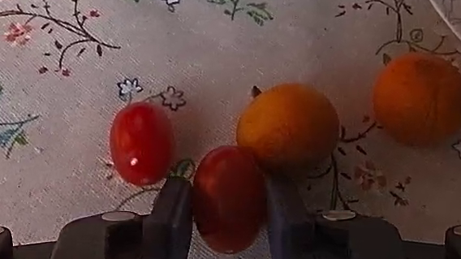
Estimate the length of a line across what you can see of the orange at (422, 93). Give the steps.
True size ≈ 3.1 cm
Edge pixels: (406, 143), (435, 56)
Size in pixels = sqrt((435 - 406)^2 + (143 - 56)^2) = 92 px
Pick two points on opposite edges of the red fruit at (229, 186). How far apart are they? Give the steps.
True size ≈ 2.8 cm
Edge pixels: (229, 145), (229, 252)
Size in pixels = 252 - 145 = 107 px
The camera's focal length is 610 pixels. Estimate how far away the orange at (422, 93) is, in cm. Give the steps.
Distance = focal length * true size / size in pixels = 610 * 3.1 / 92 = 20.6 cm
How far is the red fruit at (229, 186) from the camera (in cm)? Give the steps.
Distance = focal length * true size / size in pixels = 610 * 2.8 / 107 = 16.0 cm
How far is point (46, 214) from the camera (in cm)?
16.9
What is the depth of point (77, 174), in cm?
18.0
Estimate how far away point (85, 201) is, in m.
0.175
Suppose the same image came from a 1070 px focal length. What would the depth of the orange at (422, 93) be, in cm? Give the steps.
Distance = focal length * true size / size in pixels = 1070 * 3.1 / 92 = 36.1 cm
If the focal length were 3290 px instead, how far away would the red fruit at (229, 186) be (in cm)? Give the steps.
Distance = focal length * true size / size in pixels = 3290 * 2.8 / 107 = 86.1 cm
